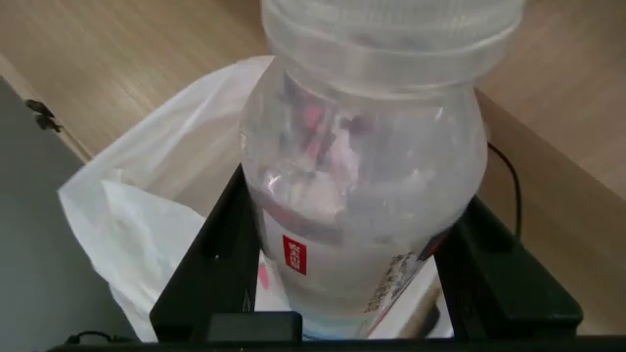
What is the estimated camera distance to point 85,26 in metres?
0.367

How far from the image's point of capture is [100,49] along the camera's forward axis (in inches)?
14.05

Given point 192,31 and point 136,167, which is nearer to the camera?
point 136,167

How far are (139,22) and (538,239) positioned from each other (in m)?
0.524

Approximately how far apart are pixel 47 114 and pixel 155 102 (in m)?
0.098

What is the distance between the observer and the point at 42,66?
13.10 inches

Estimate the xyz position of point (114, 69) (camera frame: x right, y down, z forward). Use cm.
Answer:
(-21.7, -11.4, 34.8)

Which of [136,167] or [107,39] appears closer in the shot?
[136,167]

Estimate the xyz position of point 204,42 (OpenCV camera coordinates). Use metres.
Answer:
(-0.132, -0.161, 0.391)

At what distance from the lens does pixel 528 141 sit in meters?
0.339

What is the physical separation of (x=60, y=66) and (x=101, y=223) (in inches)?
8.21

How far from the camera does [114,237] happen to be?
244 millimetres

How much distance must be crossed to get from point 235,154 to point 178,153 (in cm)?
5.0

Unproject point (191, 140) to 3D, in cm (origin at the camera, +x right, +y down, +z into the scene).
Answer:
(-11.1, -3.0, 29.1)

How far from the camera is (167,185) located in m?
0.280

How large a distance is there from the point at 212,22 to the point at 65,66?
17.3 centimetres

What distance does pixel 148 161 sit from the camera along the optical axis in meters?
0.274

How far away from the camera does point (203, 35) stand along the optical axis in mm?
396

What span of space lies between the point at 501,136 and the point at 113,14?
476 mm

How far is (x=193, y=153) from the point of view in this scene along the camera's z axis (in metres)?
0.293
